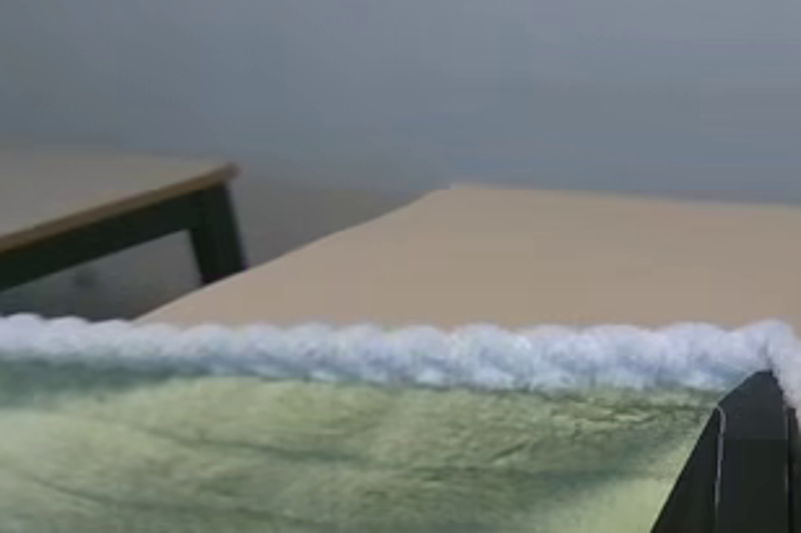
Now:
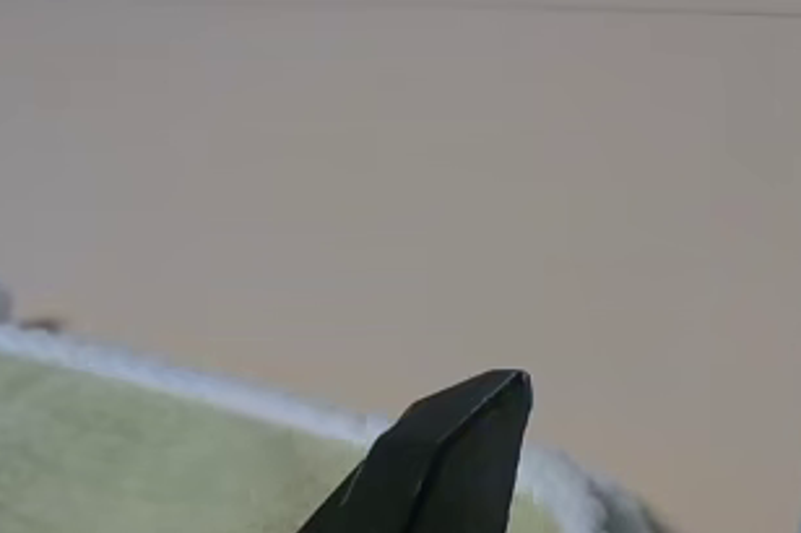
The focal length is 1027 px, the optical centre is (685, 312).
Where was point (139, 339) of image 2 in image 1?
out of view
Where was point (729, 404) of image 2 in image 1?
out of view
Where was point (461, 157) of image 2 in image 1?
out of view
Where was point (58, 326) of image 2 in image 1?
out of view
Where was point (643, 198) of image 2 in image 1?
out of view
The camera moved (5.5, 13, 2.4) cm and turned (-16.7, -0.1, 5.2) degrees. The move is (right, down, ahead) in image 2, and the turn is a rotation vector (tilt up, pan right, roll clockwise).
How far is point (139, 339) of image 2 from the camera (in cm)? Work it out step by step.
In image 1: out of view, so can't triangulate
Depth ≈ 27.5 cm
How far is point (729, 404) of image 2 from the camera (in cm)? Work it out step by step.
In image 1: out of view, so can't triangulate
Depth ≈ 22.7 cm
